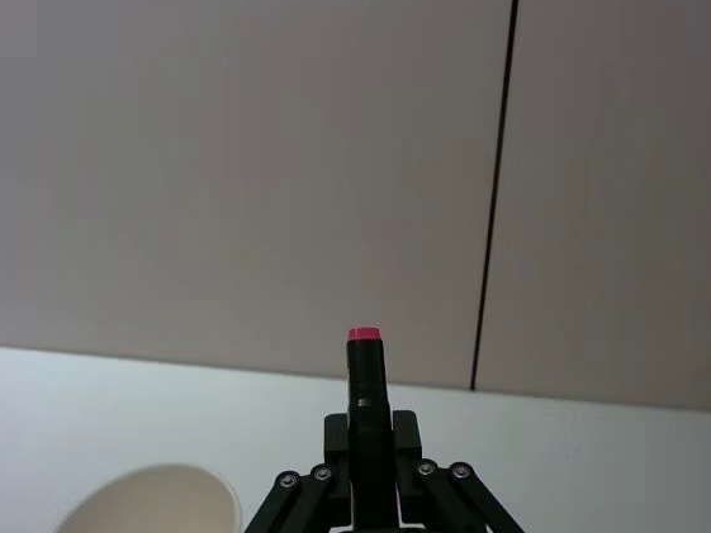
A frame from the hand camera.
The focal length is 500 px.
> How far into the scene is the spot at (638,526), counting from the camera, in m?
0.416 meters
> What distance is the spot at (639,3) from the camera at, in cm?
36.0 centimeters
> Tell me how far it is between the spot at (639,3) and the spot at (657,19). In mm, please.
18 millimeters
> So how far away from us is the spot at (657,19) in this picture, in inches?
14.3 inches
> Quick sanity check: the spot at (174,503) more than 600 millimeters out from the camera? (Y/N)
N
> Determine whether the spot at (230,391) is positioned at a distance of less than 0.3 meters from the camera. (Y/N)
N
